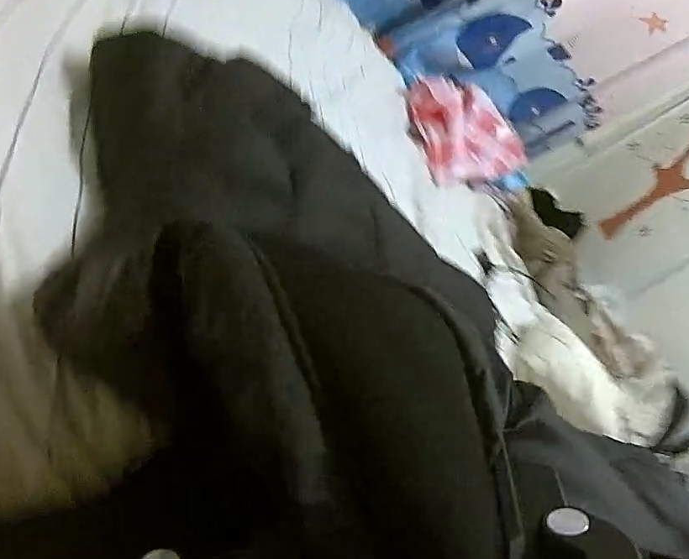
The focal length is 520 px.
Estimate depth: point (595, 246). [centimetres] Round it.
210 centimetres.
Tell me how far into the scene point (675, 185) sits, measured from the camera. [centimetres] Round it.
192 centimetres.
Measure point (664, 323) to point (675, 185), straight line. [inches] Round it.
25 inches.
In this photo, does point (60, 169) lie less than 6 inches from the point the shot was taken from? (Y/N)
N.
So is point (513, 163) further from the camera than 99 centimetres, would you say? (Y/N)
Y.
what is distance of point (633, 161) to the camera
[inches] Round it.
82 inches.
